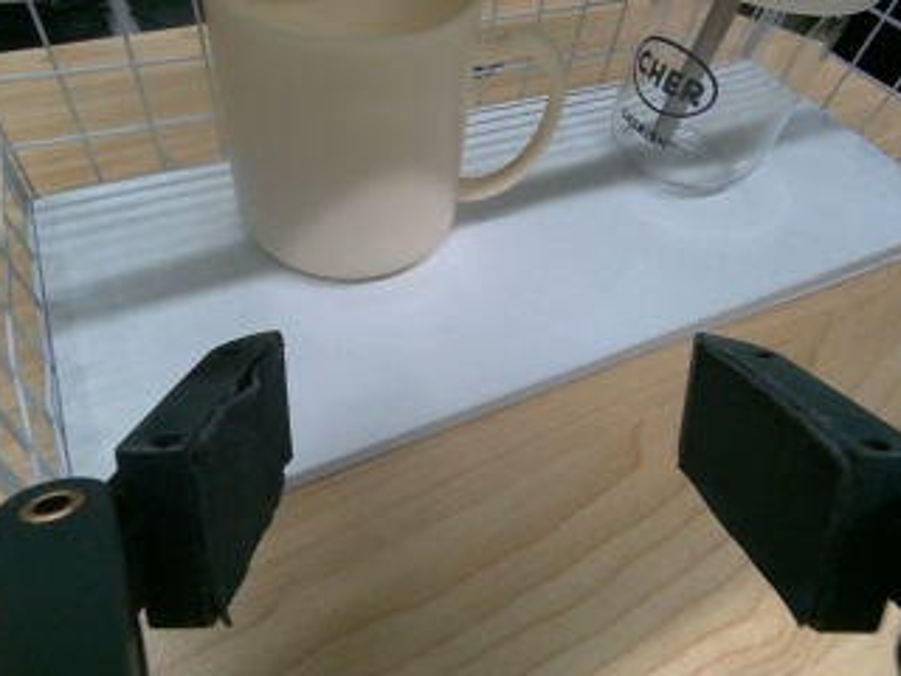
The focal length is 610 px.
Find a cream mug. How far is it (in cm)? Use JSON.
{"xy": [339, 71], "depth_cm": 16.4}
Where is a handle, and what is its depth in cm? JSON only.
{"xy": [522, 43], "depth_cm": 19.2}
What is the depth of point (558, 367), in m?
0.214
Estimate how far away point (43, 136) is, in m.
0.287
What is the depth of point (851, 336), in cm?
25.7
